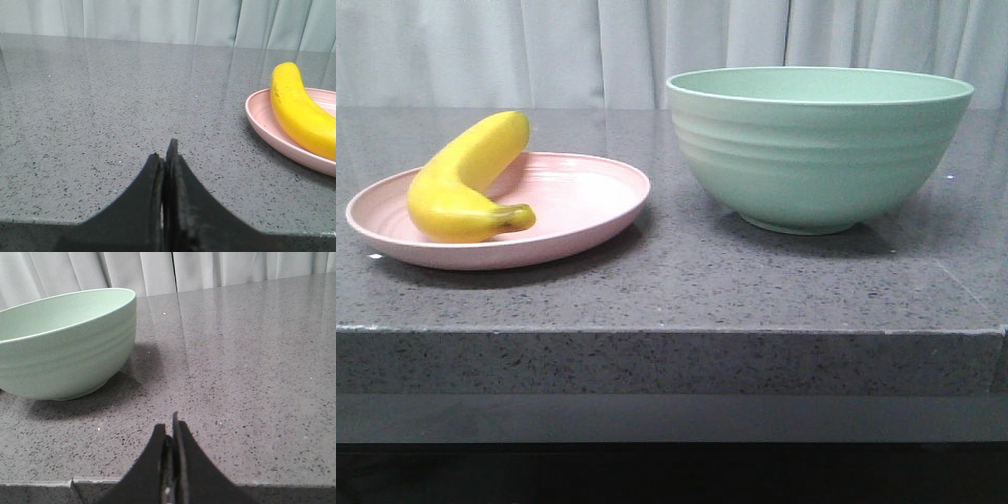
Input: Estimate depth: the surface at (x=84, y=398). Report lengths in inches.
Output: 12.0 in
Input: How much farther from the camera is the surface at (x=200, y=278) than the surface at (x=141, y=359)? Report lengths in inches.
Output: 13.5 in
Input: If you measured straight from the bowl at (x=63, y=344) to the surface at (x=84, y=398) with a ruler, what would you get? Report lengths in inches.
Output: 3.8 in
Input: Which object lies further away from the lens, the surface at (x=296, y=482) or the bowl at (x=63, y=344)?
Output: the bowl at (x=63, y=344)
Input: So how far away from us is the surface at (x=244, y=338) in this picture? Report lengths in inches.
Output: 15.0 in
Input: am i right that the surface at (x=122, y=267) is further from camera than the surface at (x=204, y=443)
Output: yes
